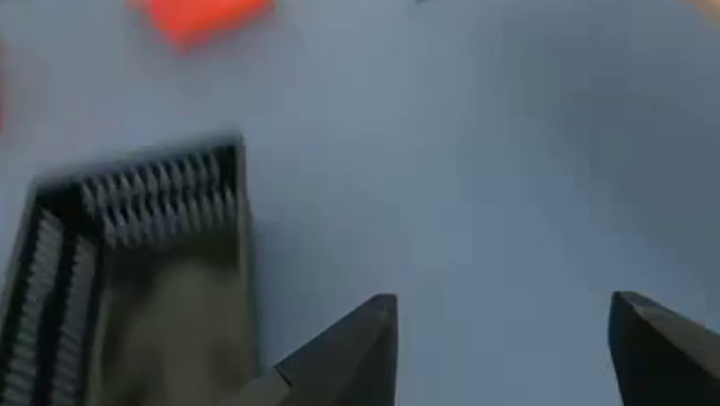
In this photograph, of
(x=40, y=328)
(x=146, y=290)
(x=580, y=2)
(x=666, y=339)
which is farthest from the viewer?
(x=580, y=2)

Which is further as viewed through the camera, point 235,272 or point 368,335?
point 235,272

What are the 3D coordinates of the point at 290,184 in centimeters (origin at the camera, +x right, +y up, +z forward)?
(-4.1, 1.1, 36.9)

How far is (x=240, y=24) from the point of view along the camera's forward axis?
0.483m

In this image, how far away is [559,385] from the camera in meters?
0.261

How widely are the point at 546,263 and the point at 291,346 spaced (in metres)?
0.138

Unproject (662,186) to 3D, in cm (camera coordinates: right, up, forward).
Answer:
(17.4, 1.0, 31.6)

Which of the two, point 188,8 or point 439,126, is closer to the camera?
point 439,126

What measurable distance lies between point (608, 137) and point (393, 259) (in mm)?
153

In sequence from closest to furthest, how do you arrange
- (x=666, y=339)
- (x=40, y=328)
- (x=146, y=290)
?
(x=666, y=339)
(x=40, y=328)
(x=146, y=290)

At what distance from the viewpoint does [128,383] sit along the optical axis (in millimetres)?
306

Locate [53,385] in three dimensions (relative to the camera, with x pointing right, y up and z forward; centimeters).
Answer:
(-14.1, -8.5, 29.5)

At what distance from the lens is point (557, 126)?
0.357 metres

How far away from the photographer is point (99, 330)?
1.078 feet

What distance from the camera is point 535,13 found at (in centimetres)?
42.9

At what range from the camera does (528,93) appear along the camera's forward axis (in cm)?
38.0

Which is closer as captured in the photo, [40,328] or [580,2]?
[40,328]

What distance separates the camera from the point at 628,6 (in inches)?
16.39

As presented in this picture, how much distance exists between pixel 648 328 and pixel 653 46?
0.367 m

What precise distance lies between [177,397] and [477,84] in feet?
0.854

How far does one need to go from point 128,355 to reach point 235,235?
8.3 cm

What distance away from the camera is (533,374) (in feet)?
0.875

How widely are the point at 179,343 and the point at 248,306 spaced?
58 millimetres
